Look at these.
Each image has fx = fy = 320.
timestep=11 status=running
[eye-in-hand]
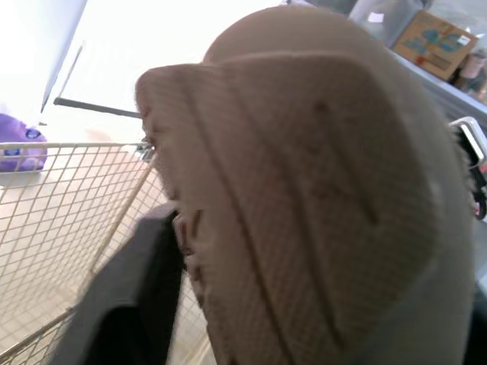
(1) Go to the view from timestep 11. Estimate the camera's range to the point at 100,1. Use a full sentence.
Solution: The point at 100,1 appears at a camera distance of 95.8 cm.
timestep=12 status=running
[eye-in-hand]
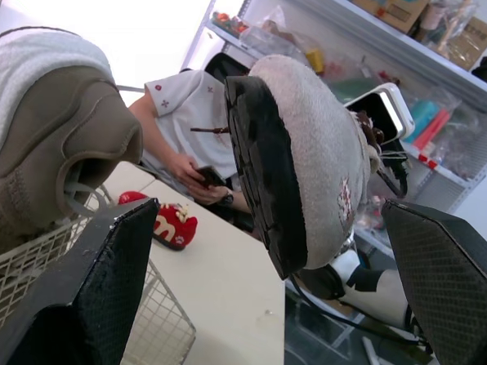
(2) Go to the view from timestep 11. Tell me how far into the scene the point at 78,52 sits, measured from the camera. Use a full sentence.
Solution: The range from the camera to the point at 78,52 is 100.1 cm.
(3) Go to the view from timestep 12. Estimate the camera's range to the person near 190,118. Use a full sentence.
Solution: From the lens, the person near 190,118 is about 113.1 cm away.
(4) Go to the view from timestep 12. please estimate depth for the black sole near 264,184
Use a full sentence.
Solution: Judging by eye, the black sole near 264,184 is 10.4 cm from the camera.
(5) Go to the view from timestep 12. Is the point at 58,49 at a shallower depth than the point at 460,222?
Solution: No
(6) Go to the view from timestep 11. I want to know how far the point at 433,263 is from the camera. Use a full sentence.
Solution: The camera is separated from the point at 433,263 by 5.7 cm.
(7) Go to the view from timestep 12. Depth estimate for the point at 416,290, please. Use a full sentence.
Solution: The distance between the lens and the point at 416,290 is 8.5 cm.
